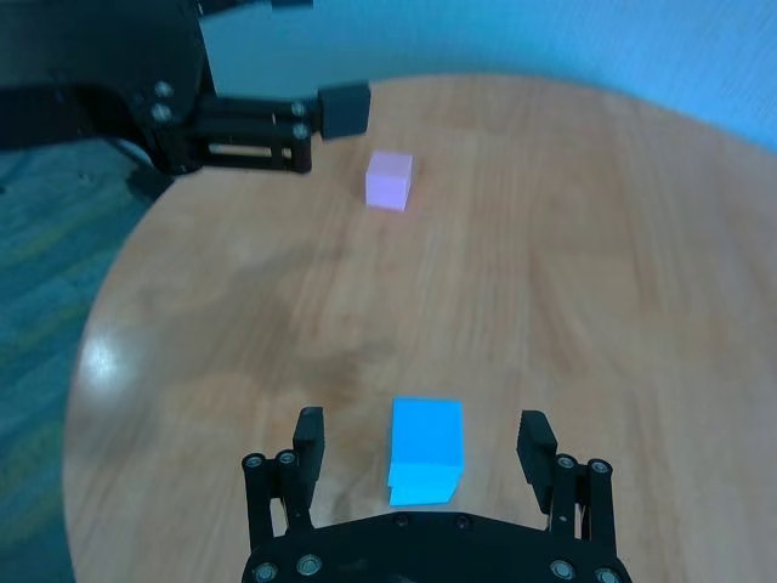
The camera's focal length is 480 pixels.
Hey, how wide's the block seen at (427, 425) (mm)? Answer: 30 mm
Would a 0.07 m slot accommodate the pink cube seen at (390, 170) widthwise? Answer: yep
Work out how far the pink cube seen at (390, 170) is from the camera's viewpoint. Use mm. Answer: 352 mm
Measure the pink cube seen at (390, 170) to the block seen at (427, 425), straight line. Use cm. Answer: 20.9 cm
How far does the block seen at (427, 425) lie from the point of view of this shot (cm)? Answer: 20.4 cm
